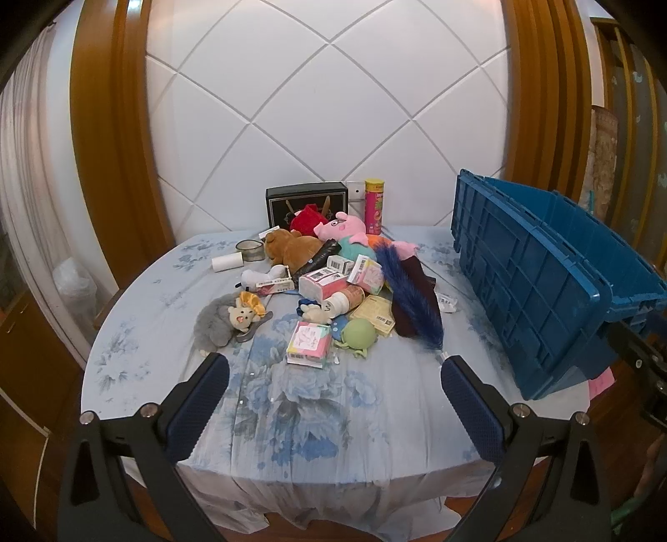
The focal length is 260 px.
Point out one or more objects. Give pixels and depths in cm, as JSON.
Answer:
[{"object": "blue floral cloth", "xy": [300, 409], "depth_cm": 40.9}, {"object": "blue feather duster", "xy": [411, 300], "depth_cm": 53.9}, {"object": "white roll", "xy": [227, 263], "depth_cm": 75.4}, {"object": "brown plush", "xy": [292, 249], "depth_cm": 69.2}, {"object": "tape roll", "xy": [250, 250], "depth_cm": 79.1}, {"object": "grey mouse plush", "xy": [225, 321], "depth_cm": 51.4}]

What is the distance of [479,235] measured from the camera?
519 mm

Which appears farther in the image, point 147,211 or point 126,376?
point 147,211

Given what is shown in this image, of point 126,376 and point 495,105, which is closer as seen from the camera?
point 126,376

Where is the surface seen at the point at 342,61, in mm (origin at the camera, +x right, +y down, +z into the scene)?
(35, -779, 655)

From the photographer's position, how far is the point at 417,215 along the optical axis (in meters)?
1.018

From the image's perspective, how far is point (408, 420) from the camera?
38.2cm

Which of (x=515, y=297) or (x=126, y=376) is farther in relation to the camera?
(x=126, y=376)

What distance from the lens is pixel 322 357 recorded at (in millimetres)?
464

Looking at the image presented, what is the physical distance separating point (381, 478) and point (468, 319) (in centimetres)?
42.7

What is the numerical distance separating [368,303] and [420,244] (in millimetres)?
388

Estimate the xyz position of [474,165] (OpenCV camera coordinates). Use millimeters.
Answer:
(598, -488, 875)

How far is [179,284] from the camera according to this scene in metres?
0.717

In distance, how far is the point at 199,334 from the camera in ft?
1.617

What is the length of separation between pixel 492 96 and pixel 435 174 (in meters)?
0.457

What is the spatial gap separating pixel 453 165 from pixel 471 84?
0.374 metres

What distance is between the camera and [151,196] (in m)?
0.808

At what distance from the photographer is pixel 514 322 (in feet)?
1.281
